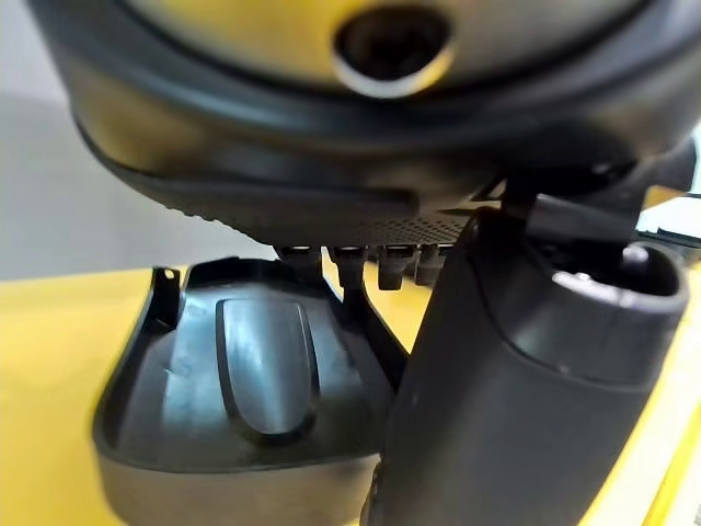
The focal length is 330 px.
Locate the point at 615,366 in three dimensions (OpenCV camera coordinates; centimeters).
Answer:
(3.7, 1.3, 5.0)

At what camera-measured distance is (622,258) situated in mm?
54

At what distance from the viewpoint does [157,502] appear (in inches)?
4.11

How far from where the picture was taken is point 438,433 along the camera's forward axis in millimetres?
63

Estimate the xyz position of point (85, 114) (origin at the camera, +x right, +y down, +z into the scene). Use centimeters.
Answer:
(-4.6, -2.7, 5.5)

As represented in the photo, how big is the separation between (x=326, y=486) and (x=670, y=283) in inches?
3.95

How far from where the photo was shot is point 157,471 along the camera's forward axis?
0.339 feet

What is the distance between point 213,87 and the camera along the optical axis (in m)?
0.049

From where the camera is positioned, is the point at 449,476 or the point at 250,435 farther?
the point at 250,435

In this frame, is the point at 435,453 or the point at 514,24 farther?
the point at 435,453

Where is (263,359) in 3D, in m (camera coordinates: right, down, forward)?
(-0.048, 0.039, 0.156)

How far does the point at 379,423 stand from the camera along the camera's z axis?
0.144 m

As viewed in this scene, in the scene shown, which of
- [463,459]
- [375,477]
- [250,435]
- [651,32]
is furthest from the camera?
[250,435]

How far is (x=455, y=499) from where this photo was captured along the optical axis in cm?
6.4

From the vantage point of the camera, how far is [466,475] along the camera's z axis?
2.40 inches

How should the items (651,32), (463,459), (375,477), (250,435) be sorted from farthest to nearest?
(250,435), (375,477), (463,459), (651,32)

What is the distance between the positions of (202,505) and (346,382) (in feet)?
0.226

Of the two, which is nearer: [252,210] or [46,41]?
[46,41]

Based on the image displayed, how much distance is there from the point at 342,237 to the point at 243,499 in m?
0.087

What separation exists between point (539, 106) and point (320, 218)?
1.71 inches

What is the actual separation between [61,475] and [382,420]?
0.505ft

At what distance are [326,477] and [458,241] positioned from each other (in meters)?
0.082

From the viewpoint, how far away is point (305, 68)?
4.6cm
